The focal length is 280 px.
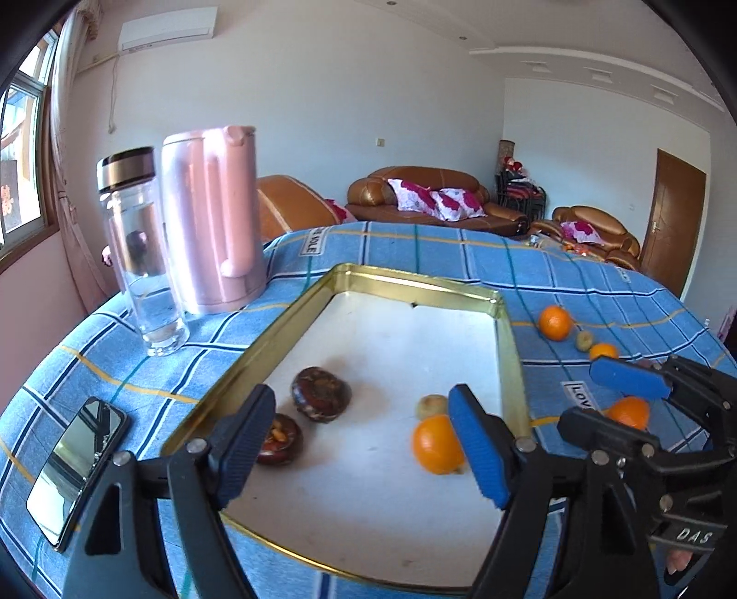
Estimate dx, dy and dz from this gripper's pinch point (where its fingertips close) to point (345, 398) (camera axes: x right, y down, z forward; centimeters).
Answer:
(-1.1, 2.5, 6.5)

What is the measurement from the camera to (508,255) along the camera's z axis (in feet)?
1.317

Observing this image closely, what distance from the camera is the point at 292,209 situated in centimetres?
116.4

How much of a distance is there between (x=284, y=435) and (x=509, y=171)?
14.201 ft

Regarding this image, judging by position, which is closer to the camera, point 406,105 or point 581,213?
point 406,105

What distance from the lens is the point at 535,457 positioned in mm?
63

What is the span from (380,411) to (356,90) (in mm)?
2927

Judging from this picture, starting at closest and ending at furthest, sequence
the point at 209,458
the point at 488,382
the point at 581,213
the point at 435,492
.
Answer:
the point at 209,458 < the point at 435,492 < the point at 488,382 < the point at 581,213

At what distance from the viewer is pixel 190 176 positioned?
9.29 inches

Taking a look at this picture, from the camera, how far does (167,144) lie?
8.52 inches

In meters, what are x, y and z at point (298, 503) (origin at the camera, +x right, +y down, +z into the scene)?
(-0.037, 0.114, 0.139)

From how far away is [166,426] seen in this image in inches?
6.84

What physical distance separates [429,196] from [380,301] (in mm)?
2412

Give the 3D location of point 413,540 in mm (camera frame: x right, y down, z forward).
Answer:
(30, 128, 121)

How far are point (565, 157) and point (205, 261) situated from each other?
15.034 feet

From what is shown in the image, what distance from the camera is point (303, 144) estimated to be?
2131 mm

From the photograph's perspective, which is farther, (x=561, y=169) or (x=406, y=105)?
(x=561, y=169)

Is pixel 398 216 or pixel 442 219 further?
pixel 442 219

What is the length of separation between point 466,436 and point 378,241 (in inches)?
14.03

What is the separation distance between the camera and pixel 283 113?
1.883 meters

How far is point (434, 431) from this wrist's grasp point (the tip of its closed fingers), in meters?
0.061

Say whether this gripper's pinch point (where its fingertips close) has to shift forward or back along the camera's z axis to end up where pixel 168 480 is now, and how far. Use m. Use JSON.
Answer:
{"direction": "back", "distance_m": 0.073}

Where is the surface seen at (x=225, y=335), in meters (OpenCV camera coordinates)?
(-0.147, 0.022, 0.281)

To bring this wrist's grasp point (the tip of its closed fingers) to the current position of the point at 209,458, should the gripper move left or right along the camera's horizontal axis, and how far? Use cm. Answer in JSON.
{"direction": "left", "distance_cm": 4.4}

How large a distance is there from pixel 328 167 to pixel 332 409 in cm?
264.5

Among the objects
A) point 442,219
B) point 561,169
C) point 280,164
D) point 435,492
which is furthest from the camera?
point 561,169

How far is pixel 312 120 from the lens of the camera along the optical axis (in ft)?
6.745
